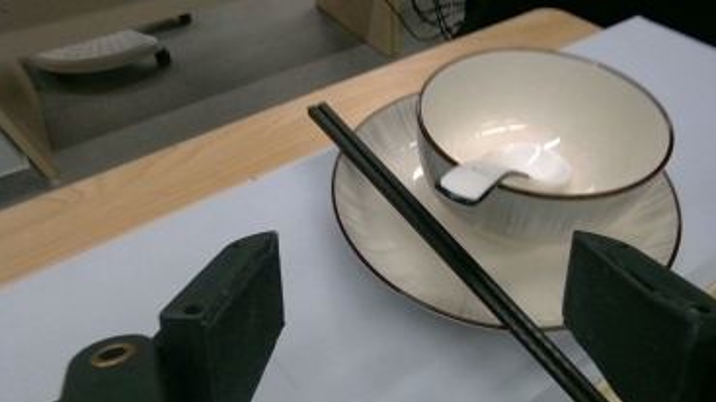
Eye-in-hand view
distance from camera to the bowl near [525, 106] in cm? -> Approx. 23.9 centimetres.
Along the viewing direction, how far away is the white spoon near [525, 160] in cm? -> Approx. 23.1 centimetres.
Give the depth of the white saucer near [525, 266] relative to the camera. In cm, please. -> Approx. 21.8 centimetres.
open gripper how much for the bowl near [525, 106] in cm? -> Approx. 10.8 centimetres.
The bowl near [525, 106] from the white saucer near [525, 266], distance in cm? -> Approx. 9.2 centimetres.
